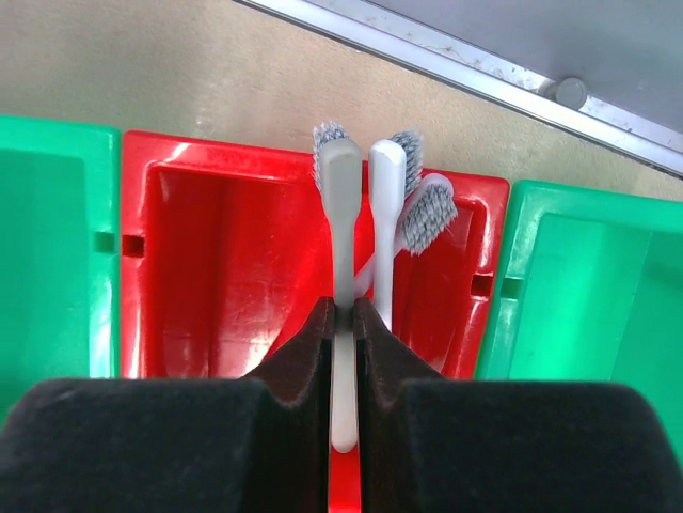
Pixel (149, 426) vs pixel (299, 273): is the first one nearer the camera? (yes/no) -> yes
At what distance from the camera does pixel (249, 198) appear? -> 198 millimeters
distance from camera to pixel (187, 60)? -> 191 millimeters
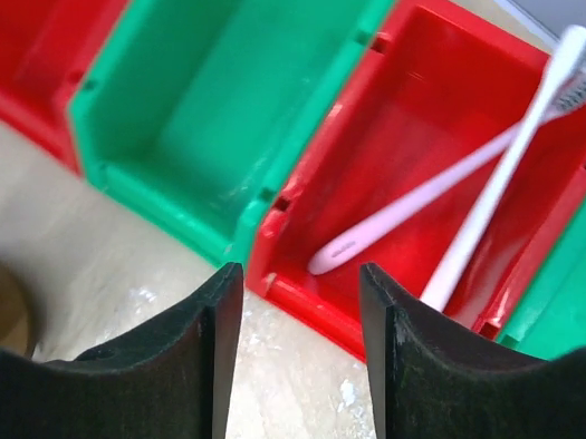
Pixel (558, 331) vs pixel (572, 226): is the first one nearer the camera? (yes/no) -> no
At what distance from the camera does pixel (430, 380) appear? -> 67 millimeters
distance from camera to pixel (65, 198)? -> 318 millimeters
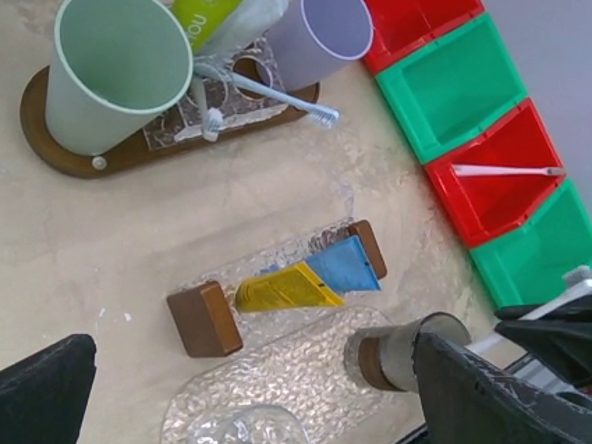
Pixel (39, 439) vs pixel (330, 42): is the first one nearer the camera? (yes/no) -> yes
At what distance from the camera does pixel (378, 102) appear? -> 680 millimeters
distance from camera to pixel (202, 301)? -> 419 millimeters
